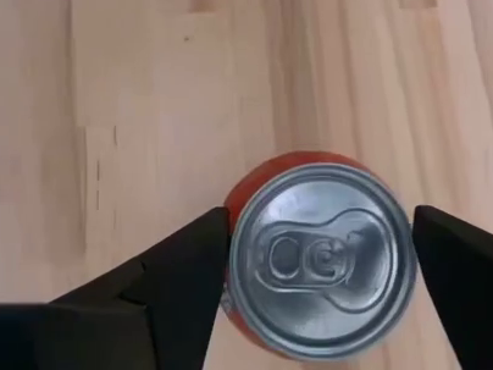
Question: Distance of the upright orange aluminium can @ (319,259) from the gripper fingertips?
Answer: around 1.1 cm

